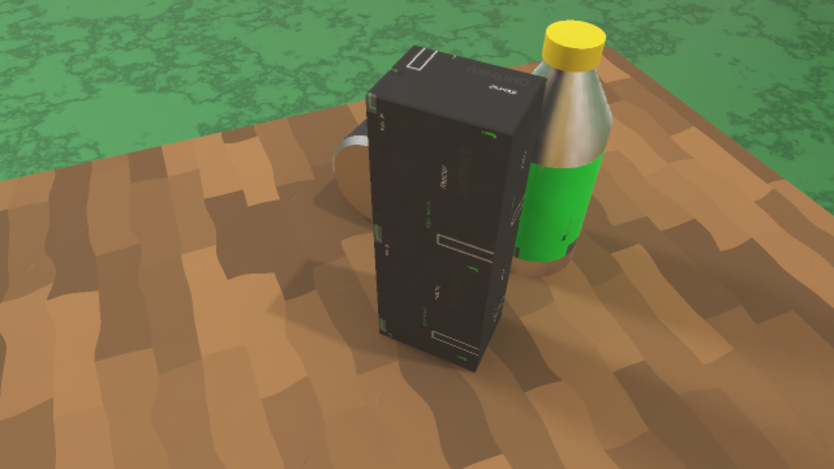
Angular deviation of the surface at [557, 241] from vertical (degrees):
0
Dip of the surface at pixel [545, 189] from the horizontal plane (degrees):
90
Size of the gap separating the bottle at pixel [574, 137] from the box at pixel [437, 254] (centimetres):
3.8
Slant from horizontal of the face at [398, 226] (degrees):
90
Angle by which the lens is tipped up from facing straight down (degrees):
44
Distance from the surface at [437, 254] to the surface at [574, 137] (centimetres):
9.9
